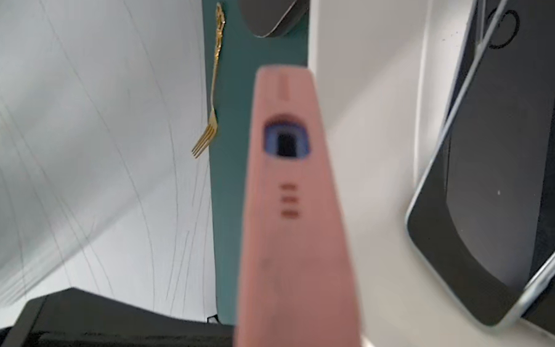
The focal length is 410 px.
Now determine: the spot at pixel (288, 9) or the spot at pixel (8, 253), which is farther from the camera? the spot at pixel (8, 253)
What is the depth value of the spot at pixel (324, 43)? 20.4 cm
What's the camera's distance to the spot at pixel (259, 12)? 39.4 cm
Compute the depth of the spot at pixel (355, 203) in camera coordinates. 22.1 cm
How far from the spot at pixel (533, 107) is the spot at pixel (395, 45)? 7.5 cm
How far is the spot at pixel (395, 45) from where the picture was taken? 21.4 cm
